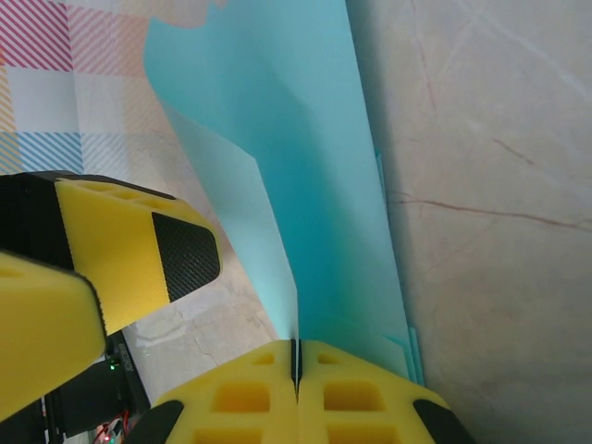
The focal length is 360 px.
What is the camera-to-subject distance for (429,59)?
2.43 inches

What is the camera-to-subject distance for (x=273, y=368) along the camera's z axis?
74 millimetres

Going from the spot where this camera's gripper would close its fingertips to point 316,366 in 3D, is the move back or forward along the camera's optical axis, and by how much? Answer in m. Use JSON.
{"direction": "back", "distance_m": 0.018}

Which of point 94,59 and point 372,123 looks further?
point 94,59

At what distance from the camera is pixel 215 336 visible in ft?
0.542

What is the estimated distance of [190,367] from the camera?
0.207 metres

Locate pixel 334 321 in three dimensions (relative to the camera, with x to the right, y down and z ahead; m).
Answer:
(0.011, 0.025, 0.092)

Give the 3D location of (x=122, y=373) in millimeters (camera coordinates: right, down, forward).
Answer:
(-176, 156, 374)

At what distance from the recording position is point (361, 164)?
0.077 meters

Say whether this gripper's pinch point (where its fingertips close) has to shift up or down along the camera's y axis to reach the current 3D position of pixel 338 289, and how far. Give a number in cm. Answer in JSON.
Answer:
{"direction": "up", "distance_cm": 1.9}

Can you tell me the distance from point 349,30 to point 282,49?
0.025 meters

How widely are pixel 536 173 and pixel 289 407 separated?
0.052 metres

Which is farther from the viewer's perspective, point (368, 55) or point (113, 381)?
point (113, 381)

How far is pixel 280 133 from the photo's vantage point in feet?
0.328

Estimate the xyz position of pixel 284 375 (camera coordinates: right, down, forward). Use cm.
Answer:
(-0.1, 3.0, 7.1)

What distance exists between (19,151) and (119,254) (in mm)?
530

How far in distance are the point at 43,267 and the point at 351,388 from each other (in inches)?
2.40

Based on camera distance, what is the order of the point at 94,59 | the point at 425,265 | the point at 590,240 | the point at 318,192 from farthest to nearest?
the point at 94,59, the point at 318,192, the point at 425,265, the point at 590,240

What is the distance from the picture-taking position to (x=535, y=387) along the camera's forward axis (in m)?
0.055

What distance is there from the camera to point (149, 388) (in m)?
0.325

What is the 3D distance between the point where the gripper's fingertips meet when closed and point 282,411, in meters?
0.034

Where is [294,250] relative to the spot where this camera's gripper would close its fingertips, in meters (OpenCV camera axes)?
(-0.001, -0.028, 0.010)

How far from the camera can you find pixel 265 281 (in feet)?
0.394

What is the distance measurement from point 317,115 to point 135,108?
0.188m

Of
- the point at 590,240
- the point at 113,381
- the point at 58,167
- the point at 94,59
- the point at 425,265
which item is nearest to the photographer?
the point at 590,240

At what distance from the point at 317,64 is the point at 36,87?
562mm
